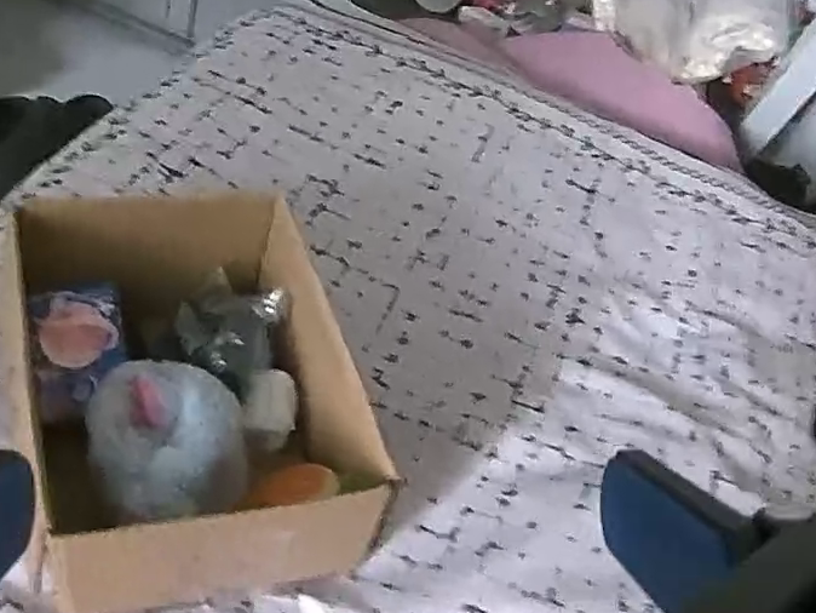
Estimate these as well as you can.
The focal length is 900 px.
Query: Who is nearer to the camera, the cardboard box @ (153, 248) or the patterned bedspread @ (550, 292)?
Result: cardboard box
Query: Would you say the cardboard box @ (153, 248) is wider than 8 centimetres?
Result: Yep.
